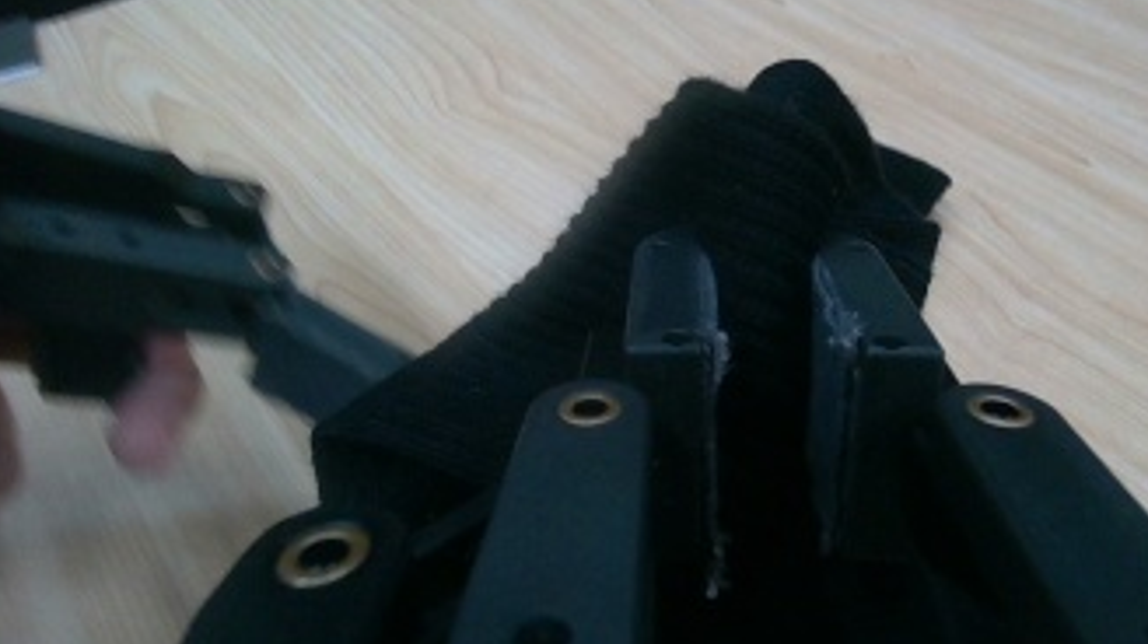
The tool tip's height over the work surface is 131 mm.
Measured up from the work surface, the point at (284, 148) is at 0 mm.
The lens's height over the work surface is 220 mm.
